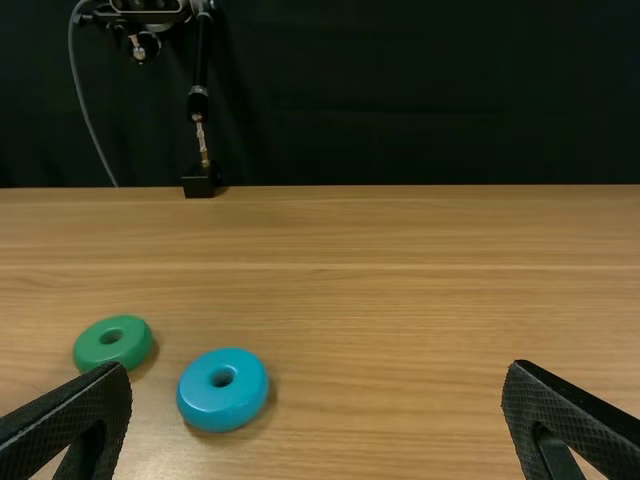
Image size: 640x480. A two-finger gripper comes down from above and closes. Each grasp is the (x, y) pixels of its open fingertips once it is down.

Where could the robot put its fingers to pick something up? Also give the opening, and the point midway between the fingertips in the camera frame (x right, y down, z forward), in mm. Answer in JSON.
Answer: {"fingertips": [[164, 415], [282, 377]], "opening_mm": 84, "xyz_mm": [-62, 110, 275]}

